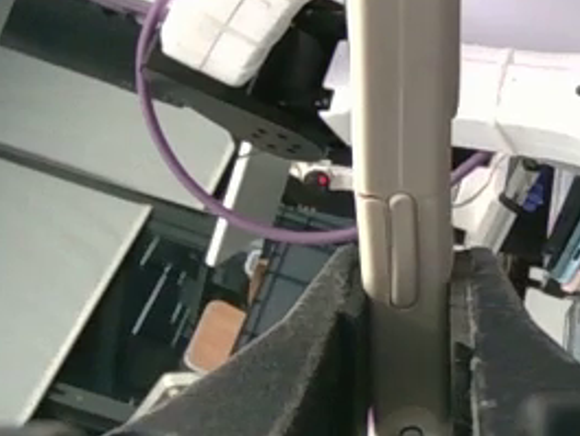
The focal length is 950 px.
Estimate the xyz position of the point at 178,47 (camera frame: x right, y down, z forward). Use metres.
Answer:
(-0.058, -0.092, 0.523)

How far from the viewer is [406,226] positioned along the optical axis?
4.49 inches

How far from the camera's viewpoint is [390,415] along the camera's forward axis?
0.405 ft

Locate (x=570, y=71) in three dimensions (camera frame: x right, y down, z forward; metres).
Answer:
(0.151, -0.079, 0.491)

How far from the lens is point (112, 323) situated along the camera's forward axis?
323.3cm

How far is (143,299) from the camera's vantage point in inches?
129.51

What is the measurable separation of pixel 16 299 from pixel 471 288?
10.337 feet

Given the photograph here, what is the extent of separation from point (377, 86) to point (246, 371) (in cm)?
3.4

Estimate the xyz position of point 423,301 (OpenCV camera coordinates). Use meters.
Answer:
(0.017, 0.010, 0.118)

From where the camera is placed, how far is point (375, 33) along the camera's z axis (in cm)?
10.2

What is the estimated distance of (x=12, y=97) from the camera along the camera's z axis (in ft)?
11.52

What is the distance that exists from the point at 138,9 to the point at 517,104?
1.541ft

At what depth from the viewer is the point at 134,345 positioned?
126.45 inches

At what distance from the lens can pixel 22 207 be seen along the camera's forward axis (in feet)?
10.83

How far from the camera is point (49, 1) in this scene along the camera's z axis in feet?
3.22
